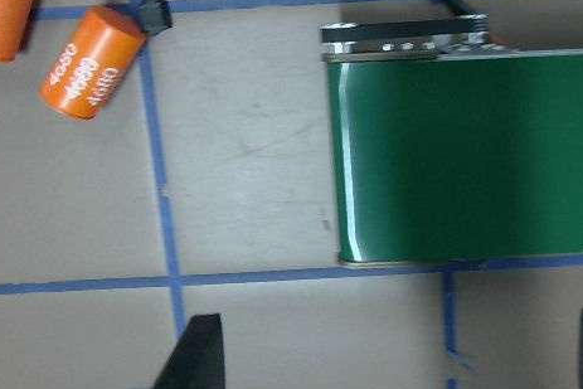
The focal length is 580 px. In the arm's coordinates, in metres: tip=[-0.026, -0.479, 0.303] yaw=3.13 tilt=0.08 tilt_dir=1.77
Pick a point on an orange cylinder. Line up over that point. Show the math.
Orange cylinder: at (100, 52)
Going straight down, the gripper lands at: (365, 129)
Offset right in the picture ≈ -0.191 m
Offset up in the picture ≈ 0.055 m
Picture right, in the arm's axes = (cos(yaw), sin(yaw)) = (cos(3.13), sin(3.13)) = (-1.000, 0.012)
Picture up, in the arm's axes = (-sin(yaw), cos(yaw)) = (-0.012, -1.000)
Move = offset right × picture right + offset up × picture up = -0.191 × (-1.000, 0.012) + 0.055 × (-0.012, -1.000) = (0.190, -0.057) m
Target = tip + move = (-0.026, -0.479) + (0.190, -0.057) = (0.164, -0.536) m
Length of the move = √(0.190² + (-0.057)²) = 0.198 m
Lined up before the move (within 0.02 m)? 0.198 ≥ 0.02, so no
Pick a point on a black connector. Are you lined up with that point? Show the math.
Black connector: at (152, 10)
Going straight down, the gripper lands at: (365, 129)
Offset right in the picture ≈ -0.159 m
Offset up in the picture ≈ 0.084 m
Picture right, in the arm's axes = (cos(yaw), sin(yaw)) = (cos(3.13), sin(3.13)) = (-1.000, 0.012)
Picture up, in the arm's axes = (-sin(yaw), cos(yaw)) = (-0.012, -1.000)
Move = offset right × picture right + offset up × picture up = -0.159 × (-1.000, 0.012) + 0.084 × (-0.012, -1.000) = (0.158, -0.086) m
Target = tip + move = (-0.026, -0.479) + (0.158, -0.086) = (0.132, -0.565) m
Length of the move = √(0.158² + (-0.086)²) = 0.180 m
Lined up (within 0.02 m)? 0.180 ≥ 0.02, so no
